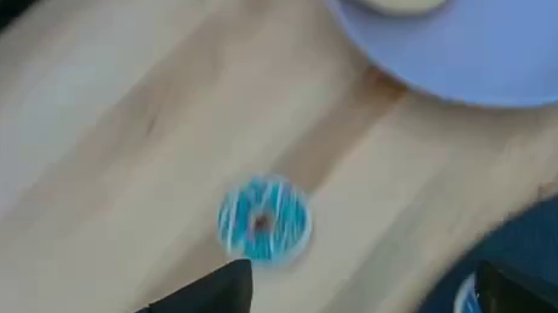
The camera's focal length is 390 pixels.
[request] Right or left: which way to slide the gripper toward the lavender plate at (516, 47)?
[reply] right
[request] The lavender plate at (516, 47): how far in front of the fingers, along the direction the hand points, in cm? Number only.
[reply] 15.8
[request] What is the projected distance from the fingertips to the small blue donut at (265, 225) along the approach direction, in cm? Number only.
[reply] 9.6
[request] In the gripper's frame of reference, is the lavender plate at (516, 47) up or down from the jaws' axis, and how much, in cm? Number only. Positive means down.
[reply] -6.7
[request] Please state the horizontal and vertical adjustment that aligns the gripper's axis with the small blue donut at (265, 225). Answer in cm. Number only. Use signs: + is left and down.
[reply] +4.5, +2.2
